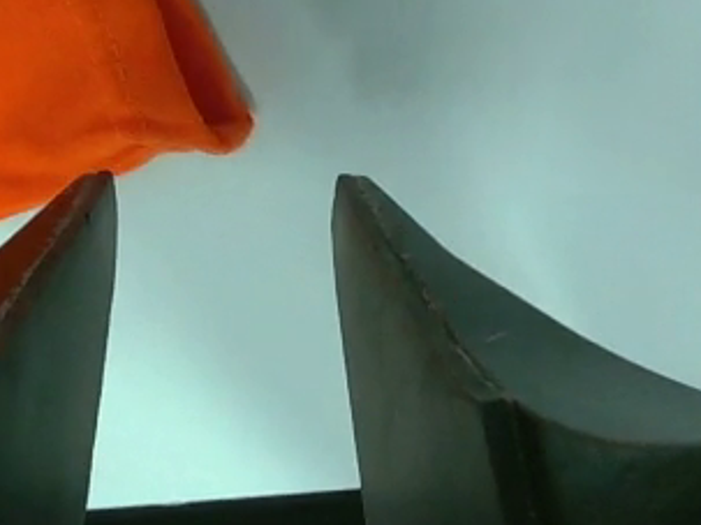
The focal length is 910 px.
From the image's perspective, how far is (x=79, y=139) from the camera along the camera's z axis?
186mm

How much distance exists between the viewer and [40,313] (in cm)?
9.4

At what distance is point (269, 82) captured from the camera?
17.5cm

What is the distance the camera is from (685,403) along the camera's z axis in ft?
0.241

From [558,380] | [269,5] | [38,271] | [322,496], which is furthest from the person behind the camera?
[322,496]

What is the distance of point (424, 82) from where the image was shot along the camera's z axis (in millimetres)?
172

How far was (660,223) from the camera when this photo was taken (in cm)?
18.5

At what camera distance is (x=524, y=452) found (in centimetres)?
6.9

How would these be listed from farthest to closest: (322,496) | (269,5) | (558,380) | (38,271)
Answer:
(322,496), (269,5), (38,271), (558,380)

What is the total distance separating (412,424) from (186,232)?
11.2 cm

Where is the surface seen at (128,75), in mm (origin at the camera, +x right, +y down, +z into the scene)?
(-46, -39, 176)

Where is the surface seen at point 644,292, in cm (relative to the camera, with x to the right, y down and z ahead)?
(6.1, 0.6, 19.5)

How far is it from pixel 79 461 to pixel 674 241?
0.415 ft

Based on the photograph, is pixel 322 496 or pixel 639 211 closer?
pixel 639 211

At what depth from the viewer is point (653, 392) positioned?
0.252 ft

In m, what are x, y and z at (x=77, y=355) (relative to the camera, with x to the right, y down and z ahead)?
(-0.037, 0.013, 0.115)

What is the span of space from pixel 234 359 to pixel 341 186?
0.292ft

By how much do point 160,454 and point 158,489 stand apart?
1.6 centimetres

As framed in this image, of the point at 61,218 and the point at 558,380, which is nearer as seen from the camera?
the point at 558,380

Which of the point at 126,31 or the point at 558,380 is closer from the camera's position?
the point at 558,380

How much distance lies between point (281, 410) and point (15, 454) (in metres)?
0.145

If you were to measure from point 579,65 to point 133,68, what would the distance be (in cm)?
8.7

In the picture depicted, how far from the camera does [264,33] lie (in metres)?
0.169
